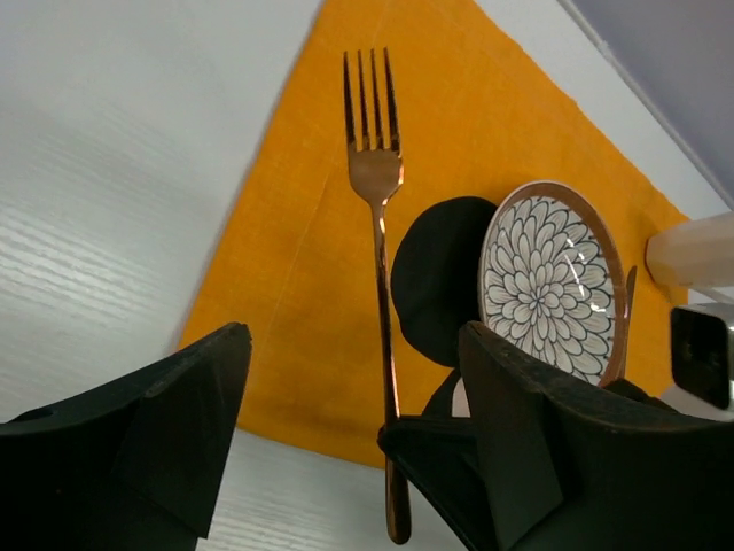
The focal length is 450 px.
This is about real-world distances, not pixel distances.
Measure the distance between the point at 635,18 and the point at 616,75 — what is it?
61 mm

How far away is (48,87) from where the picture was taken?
0.23 meters

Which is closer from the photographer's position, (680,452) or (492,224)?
(680,452)

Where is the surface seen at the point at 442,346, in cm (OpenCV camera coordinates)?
(5.5, 4.9, 34.4)

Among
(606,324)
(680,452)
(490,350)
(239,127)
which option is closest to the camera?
(680,452)

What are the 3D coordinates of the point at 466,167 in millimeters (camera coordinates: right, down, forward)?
(82, -98, 383)

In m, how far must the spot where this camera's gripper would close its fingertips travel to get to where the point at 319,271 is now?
0.15

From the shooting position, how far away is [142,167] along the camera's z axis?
24.7 centimetres

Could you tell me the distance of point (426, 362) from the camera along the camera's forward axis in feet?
1.10

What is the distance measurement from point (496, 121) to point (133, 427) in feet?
1.34

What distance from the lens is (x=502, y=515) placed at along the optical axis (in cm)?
10.4

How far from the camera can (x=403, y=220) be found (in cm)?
33.9

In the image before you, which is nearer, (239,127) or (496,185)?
(239,127)

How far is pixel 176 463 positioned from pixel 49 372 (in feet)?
0.53

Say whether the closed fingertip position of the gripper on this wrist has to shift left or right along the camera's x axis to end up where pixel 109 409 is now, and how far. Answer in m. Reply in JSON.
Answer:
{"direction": "left", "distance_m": 0.040}

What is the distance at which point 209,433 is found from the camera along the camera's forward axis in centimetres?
11.5

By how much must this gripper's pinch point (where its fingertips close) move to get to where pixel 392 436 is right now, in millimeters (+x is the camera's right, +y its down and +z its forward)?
(16, 51, 47)

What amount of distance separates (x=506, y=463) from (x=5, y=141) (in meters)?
0.26

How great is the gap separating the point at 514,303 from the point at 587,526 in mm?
334

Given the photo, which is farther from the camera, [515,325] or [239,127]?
[515,325]

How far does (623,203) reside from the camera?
1.701 ft

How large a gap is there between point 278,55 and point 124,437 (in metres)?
0.29

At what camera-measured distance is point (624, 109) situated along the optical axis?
555 mm

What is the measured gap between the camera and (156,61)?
0.26 meters

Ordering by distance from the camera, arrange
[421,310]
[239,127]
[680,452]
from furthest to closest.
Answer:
1. [421,310]
2. [239,127]
3. [680,452]

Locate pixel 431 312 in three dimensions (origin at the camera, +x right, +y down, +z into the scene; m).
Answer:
(0.047, 0.023, 0.343)

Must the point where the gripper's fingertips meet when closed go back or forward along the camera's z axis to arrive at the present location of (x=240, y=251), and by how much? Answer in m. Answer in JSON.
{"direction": "forward", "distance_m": 0.120}
